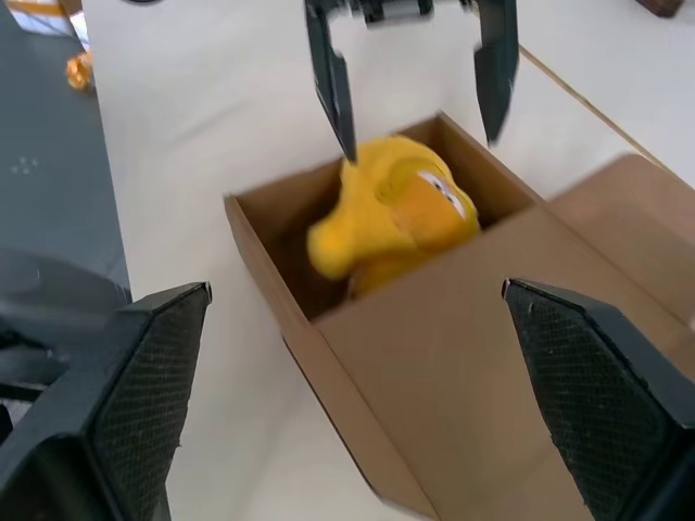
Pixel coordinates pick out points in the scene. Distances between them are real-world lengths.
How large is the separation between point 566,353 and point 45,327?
42.2cm

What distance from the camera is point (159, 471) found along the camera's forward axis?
73mm

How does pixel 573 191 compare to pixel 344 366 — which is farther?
pixel 573 191

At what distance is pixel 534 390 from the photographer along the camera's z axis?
3.55 inches

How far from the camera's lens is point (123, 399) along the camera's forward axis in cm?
6.1

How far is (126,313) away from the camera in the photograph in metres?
0.076

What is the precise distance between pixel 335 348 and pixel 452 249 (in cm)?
8.4

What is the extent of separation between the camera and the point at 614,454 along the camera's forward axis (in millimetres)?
66

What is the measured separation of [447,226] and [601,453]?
0.160 metres

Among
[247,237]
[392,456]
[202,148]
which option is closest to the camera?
[392,456]

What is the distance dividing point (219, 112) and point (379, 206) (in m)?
0.216

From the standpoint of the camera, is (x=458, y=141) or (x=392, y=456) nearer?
(x=392, y=456)

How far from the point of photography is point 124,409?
62 millimetres

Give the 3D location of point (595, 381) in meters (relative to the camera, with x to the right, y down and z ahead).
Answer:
(0.042, 0.020, 0.070)

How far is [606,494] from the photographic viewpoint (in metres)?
0.067

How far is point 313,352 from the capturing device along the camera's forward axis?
0.174 metres

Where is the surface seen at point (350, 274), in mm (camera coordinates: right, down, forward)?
(5, 8, 237)

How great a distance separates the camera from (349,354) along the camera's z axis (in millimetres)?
172

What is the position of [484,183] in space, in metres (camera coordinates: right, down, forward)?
(0.088, -0.047, 0.260)

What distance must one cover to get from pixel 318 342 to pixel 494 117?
13.6 cm

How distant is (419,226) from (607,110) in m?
0.269

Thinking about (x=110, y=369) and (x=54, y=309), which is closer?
(x=110, y=369)

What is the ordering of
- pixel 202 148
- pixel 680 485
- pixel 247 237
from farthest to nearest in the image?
pixel 202 148 → pixel 247 237 → pixel 680 485
